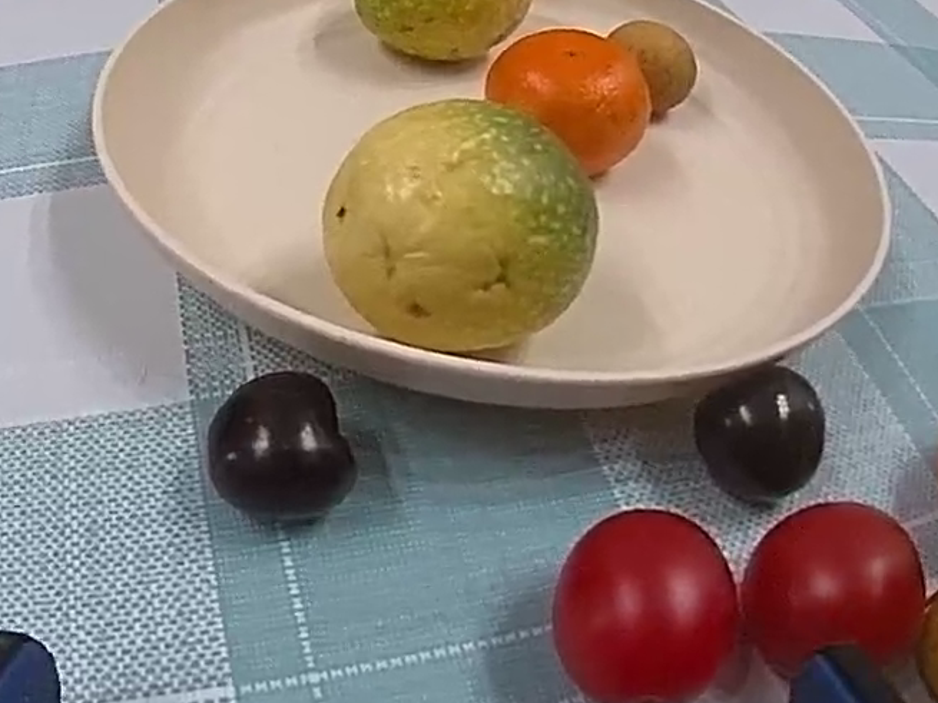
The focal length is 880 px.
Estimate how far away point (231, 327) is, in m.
0.192
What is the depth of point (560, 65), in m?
0.215
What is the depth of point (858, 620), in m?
0.131
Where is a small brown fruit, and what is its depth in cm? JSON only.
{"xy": [670, 68], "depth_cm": 24.8}
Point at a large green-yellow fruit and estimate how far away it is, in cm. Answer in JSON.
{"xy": [456, 211], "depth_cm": 15.5}
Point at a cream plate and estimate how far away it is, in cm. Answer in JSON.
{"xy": [749, 211], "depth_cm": 23.7}
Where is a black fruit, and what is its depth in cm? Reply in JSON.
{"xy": [281, 463], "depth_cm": 15.0}
